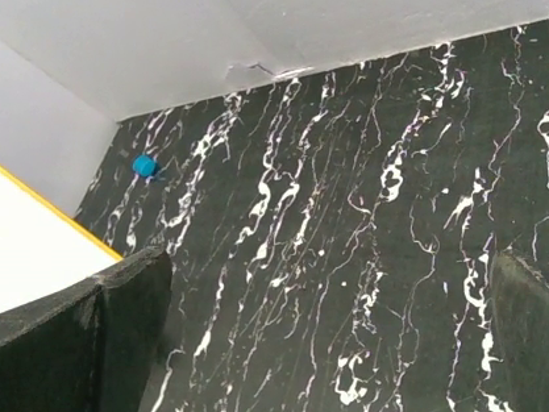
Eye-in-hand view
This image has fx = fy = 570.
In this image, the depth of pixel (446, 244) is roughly 47.5 cm.
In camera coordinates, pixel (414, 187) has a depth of 53.1 cm.
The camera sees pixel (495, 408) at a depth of 38.3 cm.
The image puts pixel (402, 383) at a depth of 43.8 cm.
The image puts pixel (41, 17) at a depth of 83.7 cm.
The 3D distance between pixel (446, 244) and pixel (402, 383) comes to 12.2 cm.
